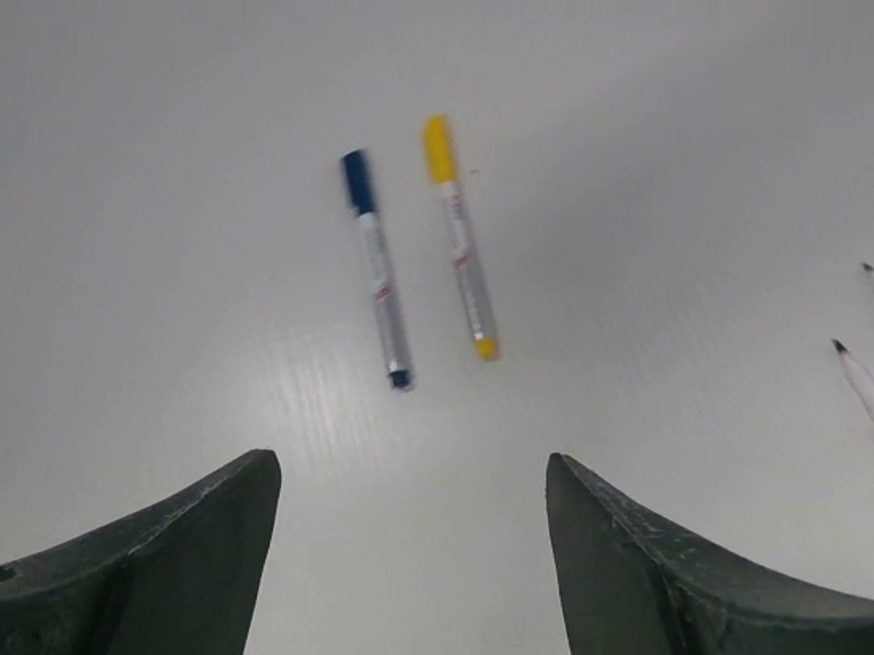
Seen from the wrist camera, the blue cap located at (357, 172) is offset from the fingertips by 1.9 in to the left.
The yellow-capped pen located at (439, 148) has a depth from the camera of 13.6 in.
The fingertips would come level with the blue cap located at (357, 172) after a forward move of 9.4 in.
